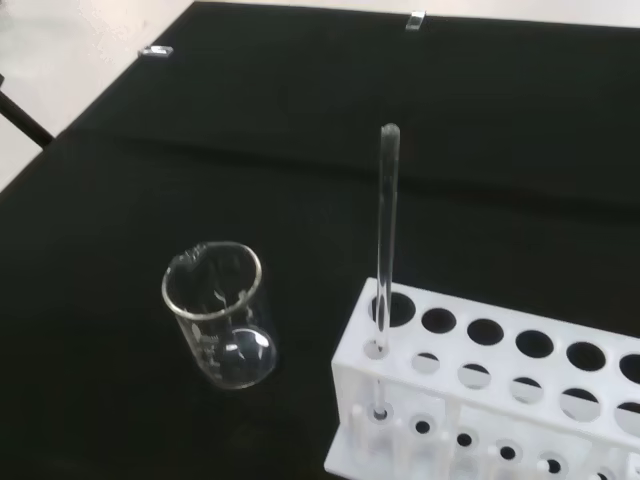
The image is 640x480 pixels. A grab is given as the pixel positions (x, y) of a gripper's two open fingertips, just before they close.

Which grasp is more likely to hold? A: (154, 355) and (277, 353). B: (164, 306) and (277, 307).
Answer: B

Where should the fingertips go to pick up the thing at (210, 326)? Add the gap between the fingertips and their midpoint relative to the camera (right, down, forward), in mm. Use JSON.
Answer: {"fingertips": [[158, 326], [280, 281]], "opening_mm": 89, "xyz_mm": [-72, 44, 433]}

